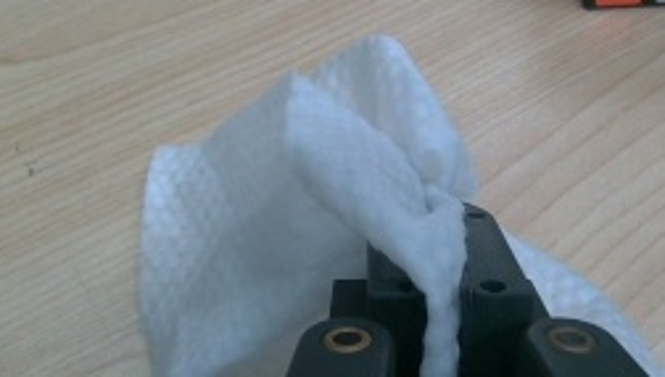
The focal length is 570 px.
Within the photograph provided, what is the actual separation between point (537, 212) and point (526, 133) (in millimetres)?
24

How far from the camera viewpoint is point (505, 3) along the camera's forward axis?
0.580ft

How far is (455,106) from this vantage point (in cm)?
16.0

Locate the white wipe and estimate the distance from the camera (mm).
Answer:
(315, 217), 113 mm

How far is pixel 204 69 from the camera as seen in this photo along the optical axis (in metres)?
0.171

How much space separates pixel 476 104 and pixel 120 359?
113 millimetres

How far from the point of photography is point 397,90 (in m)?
0.120

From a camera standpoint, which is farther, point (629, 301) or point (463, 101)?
point (463, 101)

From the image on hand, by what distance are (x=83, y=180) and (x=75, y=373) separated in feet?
0.166

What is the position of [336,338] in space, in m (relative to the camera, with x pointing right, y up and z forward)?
(0.001, -0.020, 0.074)

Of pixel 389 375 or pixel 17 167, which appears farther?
pixel 17 167

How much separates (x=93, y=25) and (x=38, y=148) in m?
0.044

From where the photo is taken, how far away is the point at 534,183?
0.148 m

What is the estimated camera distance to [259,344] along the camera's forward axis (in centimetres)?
11.7

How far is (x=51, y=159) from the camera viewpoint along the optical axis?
160mm

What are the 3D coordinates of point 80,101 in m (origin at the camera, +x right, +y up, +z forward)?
(-0.070, 0.024, 0.168)

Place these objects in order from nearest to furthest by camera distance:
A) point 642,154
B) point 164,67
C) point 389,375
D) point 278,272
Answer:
point 389,375 < point 278,272 < point 642,154 < point 164,67

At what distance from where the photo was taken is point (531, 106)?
15.9 centimetres
